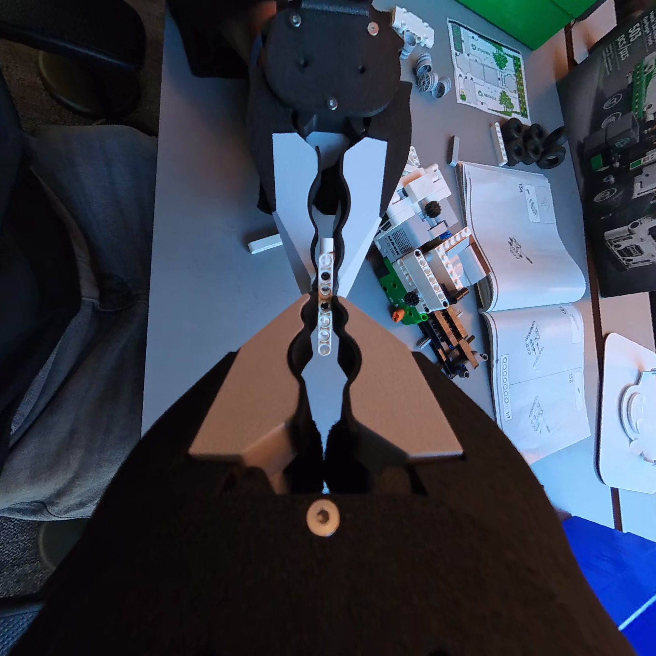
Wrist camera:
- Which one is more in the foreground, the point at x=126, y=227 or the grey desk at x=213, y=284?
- The grey desk at x=213, y=284.
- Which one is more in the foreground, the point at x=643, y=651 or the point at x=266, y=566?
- The point at x=266, y=566.
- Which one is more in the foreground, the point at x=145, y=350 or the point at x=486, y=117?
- The point at x=145, y=350.
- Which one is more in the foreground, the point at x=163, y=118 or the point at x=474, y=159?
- The point at x=163, y=118.
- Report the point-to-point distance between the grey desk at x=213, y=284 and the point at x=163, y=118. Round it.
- 14 cm.
